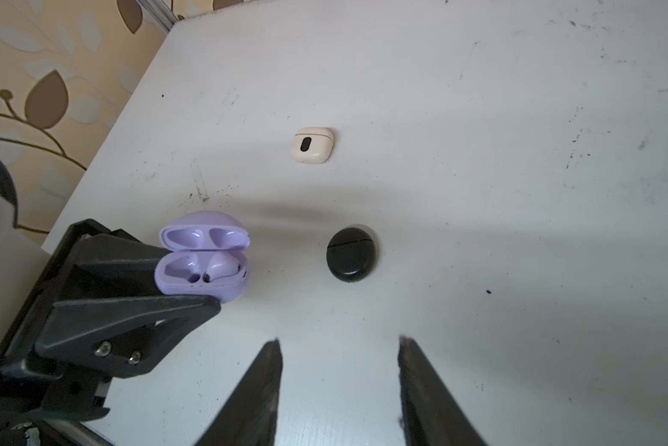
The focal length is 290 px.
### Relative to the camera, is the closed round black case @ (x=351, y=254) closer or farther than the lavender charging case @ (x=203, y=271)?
farther

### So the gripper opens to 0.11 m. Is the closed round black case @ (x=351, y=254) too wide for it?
no

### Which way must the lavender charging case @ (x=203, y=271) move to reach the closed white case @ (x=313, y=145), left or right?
right

